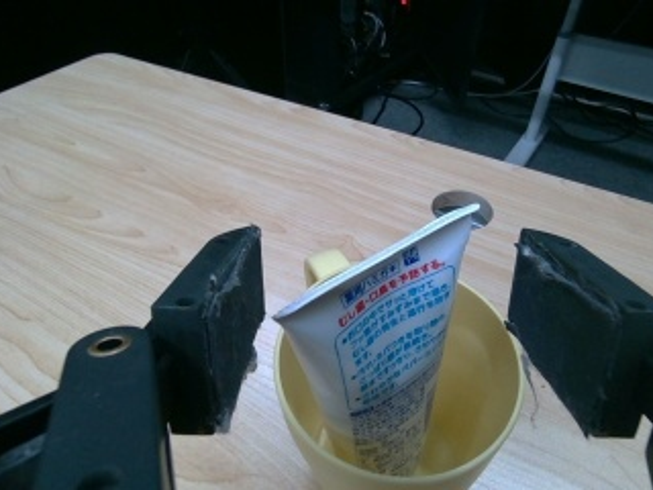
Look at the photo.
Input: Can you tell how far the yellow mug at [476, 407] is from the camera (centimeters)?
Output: Approx. 18.3 cm.
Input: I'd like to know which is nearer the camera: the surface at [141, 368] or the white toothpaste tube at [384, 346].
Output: The surface at [141, 368].
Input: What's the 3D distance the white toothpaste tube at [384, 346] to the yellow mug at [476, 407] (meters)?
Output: Approx. 0.088 m.
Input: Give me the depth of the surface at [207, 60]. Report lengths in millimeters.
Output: Approx. 1472 mm.
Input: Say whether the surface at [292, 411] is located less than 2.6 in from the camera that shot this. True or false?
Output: False.
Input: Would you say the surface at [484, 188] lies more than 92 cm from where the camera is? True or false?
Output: False.
